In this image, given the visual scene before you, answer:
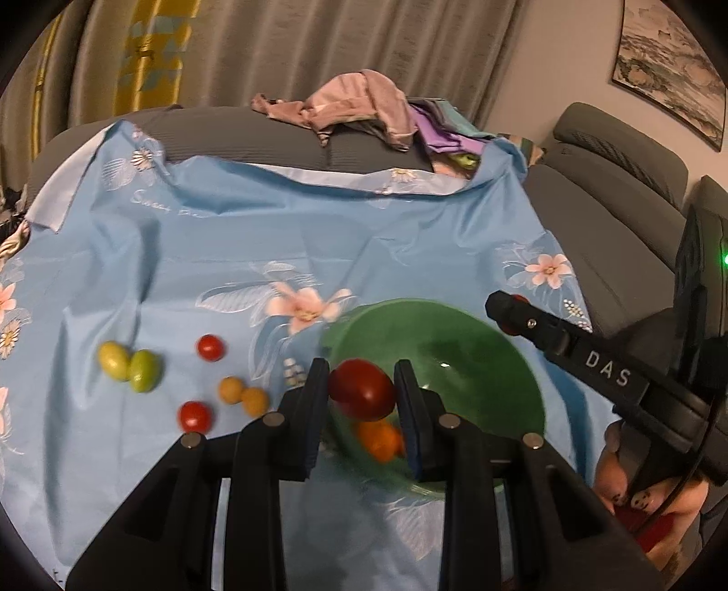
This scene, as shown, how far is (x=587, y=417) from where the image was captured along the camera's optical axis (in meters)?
0.266

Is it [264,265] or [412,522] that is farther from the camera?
[264,265]

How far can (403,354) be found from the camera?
309 mm

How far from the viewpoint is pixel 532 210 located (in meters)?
0.617

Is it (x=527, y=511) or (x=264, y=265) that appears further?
(x=264, y=265)

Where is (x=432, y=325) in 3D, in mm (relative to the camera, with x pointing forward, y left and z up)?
(302, -75, -31)

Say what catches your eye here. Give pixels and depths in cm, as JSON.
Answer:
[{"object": "green bowl", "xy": [501, 346], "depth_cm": 27.5}]

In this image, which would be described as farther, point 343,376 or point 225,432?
point 225,432

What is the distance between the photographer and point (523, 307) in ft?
0.443

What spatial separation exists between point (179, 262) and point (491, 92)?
1499 millimetres

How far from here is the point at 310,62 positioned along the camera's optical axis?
2.297ft

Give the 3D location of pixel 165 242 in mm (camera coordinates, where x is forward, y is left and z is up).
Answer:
(362, 322, 90)

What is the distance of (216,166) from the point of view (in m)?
0.430

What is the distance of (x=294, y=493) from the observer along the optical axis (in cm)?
17.9

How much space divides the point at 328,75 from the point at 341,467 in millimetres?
1117

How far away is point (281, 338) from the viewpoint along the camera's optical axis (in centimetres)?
26.7

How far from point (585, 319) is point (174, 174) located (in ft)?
2.727

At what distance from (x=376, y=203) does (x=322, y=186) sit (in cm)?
12.9
